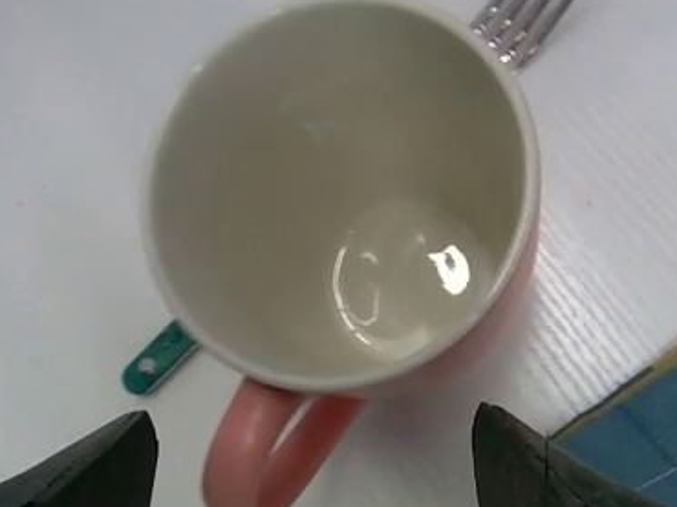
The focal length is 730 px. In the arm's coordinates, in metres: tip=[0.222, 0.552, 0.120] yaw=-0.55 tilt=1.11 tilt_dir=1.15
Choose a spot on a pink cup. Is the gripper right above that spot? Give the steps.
Pink cup: pixel (341, 233)
Going straight down, the gripper lands at: (393, 449)
Gap right in the image ≈ -0.011 m
Gap up in the image ≈ 0.067 m
Image right, in the arm's axes = (cos(yaw), sin(yaw)) = (cos(-0.55), sin(-0.55)) = (0.853, -0.523)
Image up, in the arm's axes = (-sin(yaw), cos(yaw)) = (0.523, 0.853)
Move = gap right × image right + gap up × image up = -0.011 × (0.853, -0.523) + 0.067 × (0.523, 0.853) = (0.026, 0.063) m
New position = tip + move = (0.222, 0.552) + (0.026, 0.063) = (0.248, 0.615) m
Length of the move = √(0.026² + 0.063²) = 0.068 m
Lined up (within 0.02 m)? 0.068 ≥ 0.02, so no
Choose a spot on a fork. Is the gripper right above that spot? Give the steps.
Fork: pixel (520, 15)
Going straight down, the gripper lands at: (393, 449)
Gap right in the image ≈ 0.050 m
Gap up in the image ≈ 0.142 m
Image right, in the arm's axes = (cos(yaw), sin(yaw)) = (cos(-0.55), sin(-0.55)) = (0.853, -0.523)
Image up, in the arm's axes = (-sin(yaw), cos(yaw)) = (0.523, 0.853)
Move = gap right × image right + gap up × image up = 0.050 × (0.853, -0.523) + 0.142 × (0.523, 0.853) = (0.117, 0.095) m
New position = tip + move = (0.222, 0.552) + (0.117, 0.095) = (0.339, 0.647) m
Length of the move = √(0.117² + 0.095²) = 0.151 m
Lined up (within 0.02 m)? 0.151 ≥ 0.02, so no
